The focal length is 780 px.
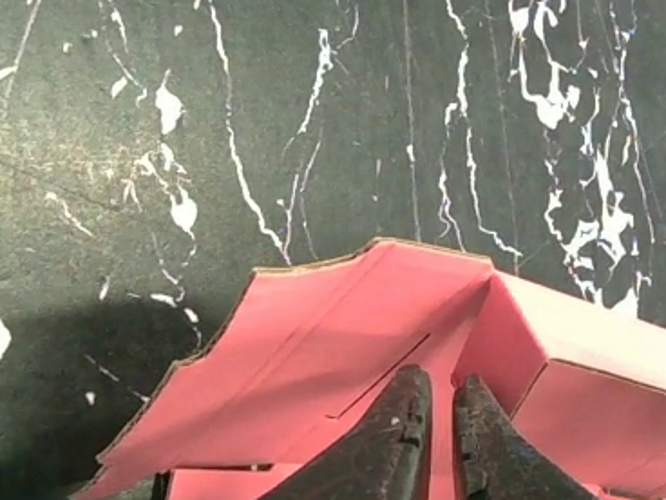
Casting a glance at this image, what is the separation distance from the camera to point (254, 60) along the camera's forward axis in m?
0.189

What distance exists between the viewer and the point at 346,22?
0.205m

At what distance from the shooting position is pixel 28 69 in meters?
0.160

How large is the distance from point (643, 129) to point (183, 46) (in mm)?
185

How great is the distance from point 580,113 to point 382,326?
15.0 cm

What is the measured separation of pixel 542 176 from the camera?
9.86 inches

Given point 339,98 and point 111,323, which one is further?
point 339,98

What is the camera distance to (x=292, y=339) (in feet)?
0.475

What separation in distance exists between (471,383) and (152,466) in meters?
0.072

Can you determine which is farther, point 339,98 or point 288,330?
point 339,98

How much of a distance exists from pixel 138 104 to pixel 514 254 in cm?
12.3

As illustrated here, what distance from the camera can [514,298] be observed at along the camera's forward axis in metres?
0.144

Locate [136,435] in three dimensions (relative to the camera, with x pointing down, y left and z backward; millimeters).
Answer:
(35, 37, -154)

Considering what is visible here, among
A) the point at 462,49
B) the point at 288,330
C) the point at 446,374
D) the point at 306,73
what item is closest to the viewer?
the point at 288,330

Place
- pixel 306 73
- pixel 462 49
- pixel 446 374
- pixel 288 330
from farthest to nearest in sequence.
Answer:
1. pixel 462 49
2. pixel 306 73
3. pixel 446 374
4. pixel 288 330

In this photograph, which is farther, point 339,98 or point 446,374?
point 339,98

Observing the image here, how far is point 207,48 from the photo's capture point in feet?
0.597

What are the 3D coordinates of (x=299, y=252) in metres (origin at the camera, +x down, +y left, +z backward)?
(0.001, 0.007, -0.194)

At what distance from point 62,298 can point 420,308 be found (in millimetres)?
70

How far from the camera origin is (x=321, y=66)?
0.657ft

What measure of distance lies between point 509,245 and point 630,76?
0.311 feet

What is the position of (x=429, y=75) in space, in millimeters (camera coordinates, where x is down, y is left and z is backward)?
(-49, -28, -222)

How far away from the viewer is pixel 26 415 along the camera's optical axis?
6.16 inches
